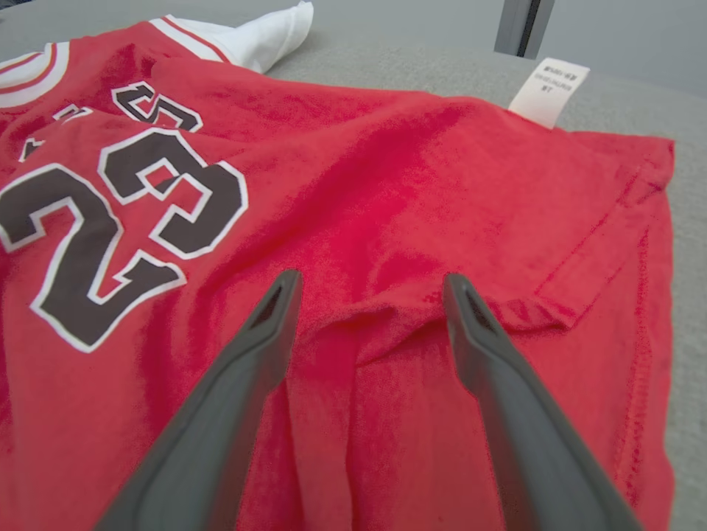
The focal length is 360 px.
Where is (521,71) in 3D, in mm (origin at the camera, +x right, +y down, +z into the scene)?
(121, -140, 249)

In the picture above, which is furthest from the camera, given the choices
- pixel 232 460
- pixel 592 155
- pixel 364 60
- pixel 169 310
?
pixel 364 60

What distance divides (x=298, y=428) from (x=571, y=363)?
0.297 ft

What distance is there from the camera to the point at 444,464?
0.103 m

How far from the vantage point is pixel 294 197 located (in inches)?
5.64

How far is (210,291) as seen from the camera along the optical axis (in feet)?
0.437

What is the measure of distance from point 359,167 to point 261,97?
0.074 m

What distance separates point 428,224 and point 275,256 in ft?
0.207

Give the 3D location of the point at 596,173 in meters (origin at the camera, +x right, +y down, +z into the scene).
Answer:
(0.110, -0.041, 0.154)

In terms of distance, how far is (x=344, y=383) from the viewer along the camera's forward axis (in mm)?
114

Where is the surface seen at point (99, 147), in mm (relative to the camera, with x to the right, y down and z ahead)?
(-108, -51, 157)

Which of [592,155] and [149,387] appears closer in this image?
[149,387]

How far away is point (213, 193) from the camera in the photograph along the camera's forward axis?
0.500ft

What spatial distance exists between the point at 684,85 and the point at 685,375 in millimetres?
532

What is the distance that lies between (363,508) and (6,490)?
0.099m

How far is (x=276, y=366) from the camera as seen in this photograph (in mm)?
85

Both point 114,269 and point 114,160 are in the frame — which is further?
point 114,160

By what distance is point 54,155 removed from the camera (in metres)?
0.153

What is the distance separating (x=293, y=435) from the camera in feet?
0.344

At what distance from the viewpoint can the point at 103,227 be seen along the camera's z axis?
147 mm

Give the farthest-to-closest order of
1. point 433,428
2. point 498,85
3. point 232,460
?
point 498,85 → point 433,428 → point 232,460

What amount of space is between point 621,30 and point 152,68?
0.543 metres

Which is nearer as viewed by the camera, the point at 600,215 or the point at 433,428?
the point at 433,428
